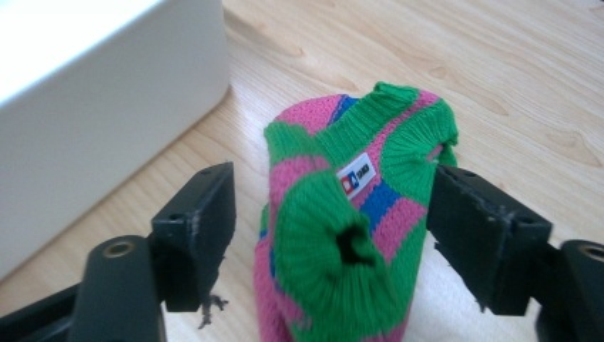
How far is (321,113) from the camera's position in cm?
17.6

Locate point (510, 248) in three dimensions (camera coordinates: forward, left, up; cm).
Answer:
(6.7, -4.6, -1.7)

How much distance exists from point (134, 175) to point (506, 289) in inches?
7.36

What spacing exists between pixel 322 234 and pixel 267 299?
44 mm

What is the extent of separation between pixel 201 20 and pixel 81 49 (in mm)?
52

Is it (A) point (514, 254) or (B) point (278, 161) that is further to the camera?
(B) point (278, 161)

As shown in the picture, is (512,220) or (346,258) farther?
(346,258)

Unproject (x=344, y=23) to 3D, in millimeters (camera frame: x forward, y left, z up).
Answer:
(256, -35, 122)

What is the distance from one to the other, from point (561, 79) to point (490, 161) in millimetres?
112

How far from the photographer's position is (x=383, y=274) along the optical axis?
0.394ft

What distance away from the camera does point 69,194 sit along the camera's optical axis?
14.8 centimetres

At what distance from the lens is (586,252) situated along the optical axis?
6.2 cm

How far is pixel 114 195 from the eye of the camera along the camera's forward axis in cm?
17.8

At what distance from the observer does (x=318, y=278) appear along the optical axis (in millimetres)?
111

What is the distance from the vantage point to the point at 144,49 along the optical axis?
0.420 ft

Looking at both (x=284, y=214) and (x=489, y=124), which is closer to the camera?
(x=284, y=214)

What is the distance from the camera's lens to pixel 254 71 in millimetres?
226

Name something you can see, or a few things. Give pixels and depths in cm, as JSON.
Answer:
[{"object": "white tub wall", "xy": [107, 107], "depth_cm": 13.2}, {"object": "knit", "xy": [349, 235], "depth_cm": 11.6}]
